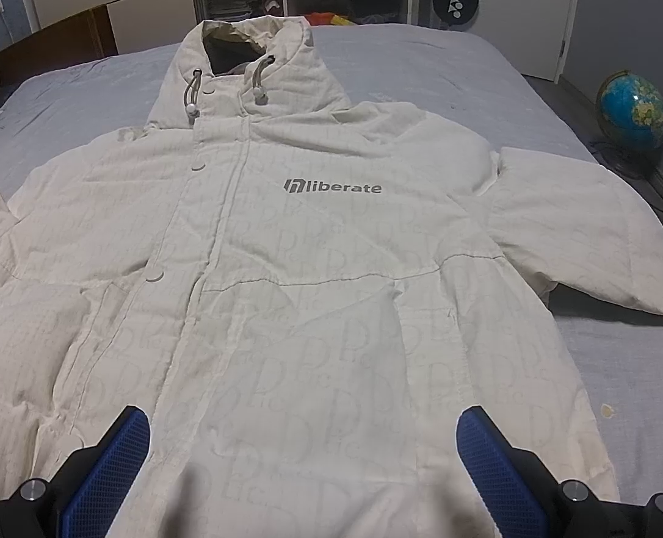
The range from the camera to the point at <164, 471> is 14 centimetres.
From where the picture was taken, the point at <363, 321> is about 21 centimetres away.
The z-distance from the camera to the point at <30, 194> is 34 centimetres.
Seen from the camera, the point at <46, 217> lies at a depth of 32 centimetres.
